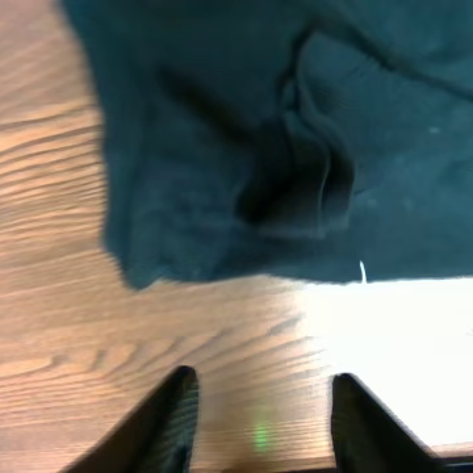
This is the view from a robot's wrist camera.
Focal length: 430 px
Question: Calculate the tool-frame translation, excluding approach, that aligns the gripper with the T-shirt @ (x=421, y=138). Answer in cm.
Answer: 7.0 centimeters to the right and 2.8 centimeters up

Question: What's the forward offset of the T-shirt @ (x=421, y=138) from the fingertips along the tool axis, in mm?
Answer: 121 millimeters

